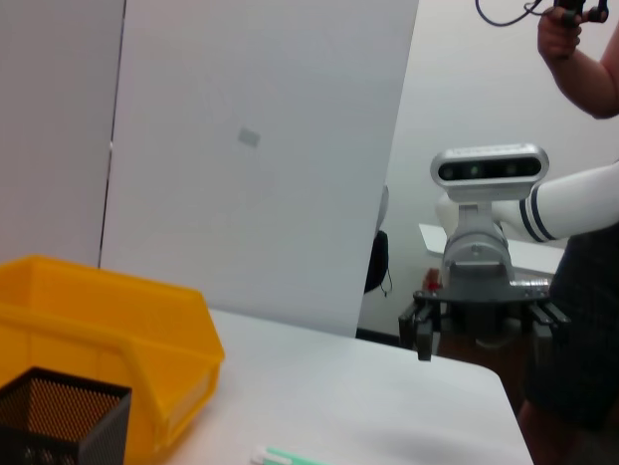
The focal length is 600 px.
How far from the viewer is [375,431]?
618 mm

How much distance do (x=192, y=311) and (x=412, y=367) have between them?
0.345 m

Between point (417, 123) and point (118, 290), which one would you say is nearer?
point (118, 290)

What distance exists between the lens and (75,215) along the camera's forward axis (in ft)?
2.807

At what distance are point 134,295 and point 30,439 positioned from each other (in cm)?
26.3

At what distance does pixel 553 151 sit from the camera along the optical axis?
102.63 inches

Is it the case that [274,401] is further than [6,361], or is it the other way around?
[274,401]

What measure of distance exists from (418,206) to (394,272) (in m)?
0.324

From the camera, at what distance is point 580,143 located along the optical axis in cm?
258.7

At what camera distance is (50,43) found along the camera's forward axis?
0.716 meters

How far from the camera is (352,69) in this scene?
83.6 cm

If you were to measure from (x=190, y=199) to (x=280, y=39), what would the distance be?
0.268 metres

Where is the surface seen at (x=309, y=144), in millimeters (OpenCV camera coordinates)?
(-1, -125, 866)

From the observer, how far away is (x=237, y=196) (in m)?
0.900

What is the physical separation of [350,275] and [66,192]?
1.354ft

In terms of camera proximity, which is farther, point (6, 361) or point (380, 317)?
point (380, 317)

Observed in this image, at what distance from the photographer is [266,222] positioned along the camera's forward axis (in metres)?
0.899

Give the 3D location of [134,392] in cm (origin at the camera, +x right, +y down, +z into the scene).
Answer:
(-13.2, 12.2, 46.0)

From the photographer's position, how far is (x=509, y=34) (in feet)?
8.345

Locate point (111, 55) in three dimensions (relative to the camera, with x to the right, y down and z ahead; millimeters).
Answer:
(-284, -255, 877)

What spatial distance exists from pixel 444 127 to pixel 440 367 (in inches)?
77.81

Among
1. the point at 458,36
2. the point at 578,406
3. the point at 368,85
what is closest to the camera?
the point at 368,85

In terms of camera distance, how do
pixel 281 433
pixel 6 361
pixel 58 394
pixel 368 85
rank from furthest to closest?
1. pixel 368 85
2. pixel 281 433
3. pixel 6 361
4. pixel 58 394
